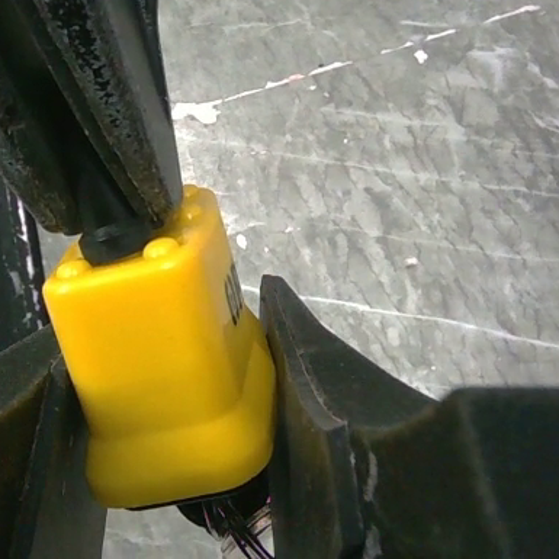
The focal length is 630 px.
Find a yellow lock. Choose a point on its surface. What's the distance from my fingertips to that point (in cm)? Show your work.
Where the fingertips would meet: at (191, 287), depth: about 14.9 cm
Yellow lock: at (160, 334), depth: about 8.4 cm
Forward = object depth - fingertip depth = 8.4 - 14.9 = -6.5 cm
Right of the fingertips: about -0.2 cm
Down from the fingertips: about -0.2 cm
Distance = sqrt(forward^2 + right^2 + down^2) = sqrt((-6.5)^2 + (-0.2)^2 + (-0.2)^2) = 6.5 cm
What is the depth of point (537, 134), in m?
0.323
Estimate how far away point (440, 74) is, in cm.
34.0
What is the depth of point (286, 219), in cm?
36.1
